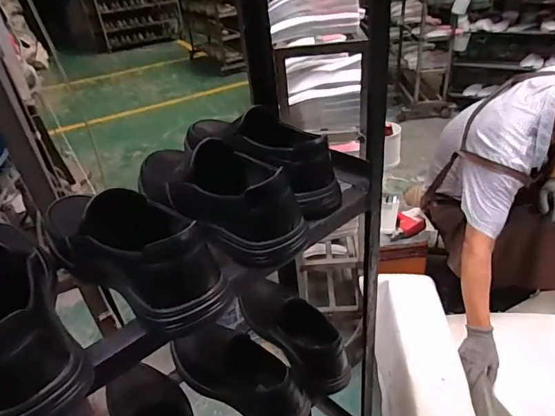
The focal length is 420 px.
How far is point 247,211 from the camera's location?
411mm

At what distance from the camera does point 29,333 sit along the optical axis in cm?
28.8

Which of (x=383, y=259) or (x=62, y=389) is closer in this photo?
(x=62, y=389)

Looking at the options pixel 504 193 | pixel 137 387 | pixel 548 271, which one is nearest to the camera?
pixel 137 387

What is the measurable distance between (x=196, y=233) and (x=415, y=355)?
2.997 ft

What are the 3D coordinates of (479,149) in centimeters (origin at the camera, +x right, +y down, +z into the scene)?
(58.7, -16.6, 123.7)

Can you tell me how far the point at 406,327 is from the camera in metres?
1.145

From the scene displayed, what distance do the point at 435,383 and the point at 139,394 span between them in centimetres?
70.7

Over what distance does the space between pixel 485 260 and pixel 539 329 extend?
0.352 m

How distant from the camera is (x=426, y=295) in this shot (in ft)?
4.066

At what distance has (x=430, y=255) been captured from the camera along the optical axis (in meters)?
1.633

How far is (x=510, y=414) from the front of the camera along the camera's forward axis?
1030 millimetres

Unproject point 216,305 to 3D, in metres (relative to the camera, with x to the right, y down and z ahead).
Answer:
(-0.053, 0.086, 0.364)

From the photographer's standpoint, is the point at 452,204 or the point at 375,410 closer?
the point at 375,410

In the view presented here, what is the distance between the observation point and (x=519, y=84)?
1.254 m

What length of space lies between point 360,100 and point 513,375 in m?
0.868

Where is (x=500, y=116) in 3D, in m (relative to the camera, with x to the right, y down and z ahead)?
(0.632, -0.257, 1.214)

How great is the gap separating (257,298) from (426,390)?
0.533 meters

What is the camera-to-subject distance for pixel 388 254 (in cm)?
145.9

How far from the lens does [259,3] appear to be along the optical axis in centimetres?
56.0

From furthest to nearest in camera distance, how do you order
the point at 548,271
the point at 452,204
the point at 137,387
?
the point at 452,204
the point at 548,271
the point at 137,387

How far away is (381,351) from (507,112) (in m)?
0.770

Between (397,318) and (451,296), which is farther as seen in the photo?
(451,296)
